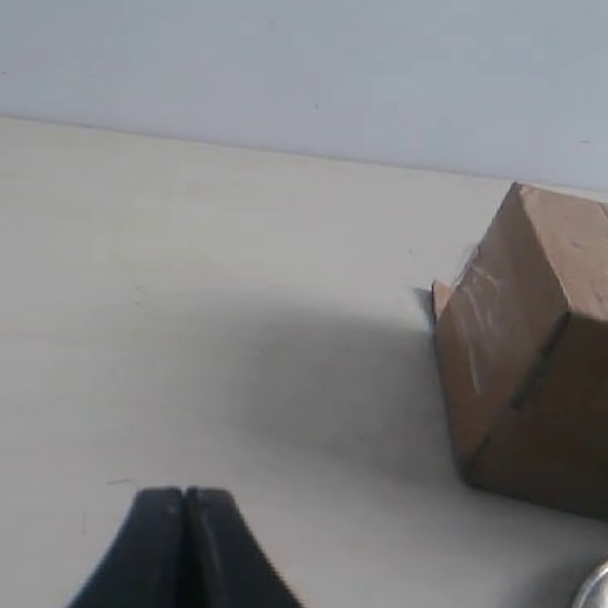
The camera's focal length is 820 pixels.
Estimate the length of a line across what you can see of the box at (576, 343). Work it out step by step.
Actual size ≈ 16.0 cm
Edges: (576, 198), (576, 510)
Apparent size = 510 − 198 = 312 px
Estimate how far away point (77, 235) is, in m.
0.53
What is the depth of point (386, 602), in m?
0.33
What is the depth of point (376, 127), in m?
0.70
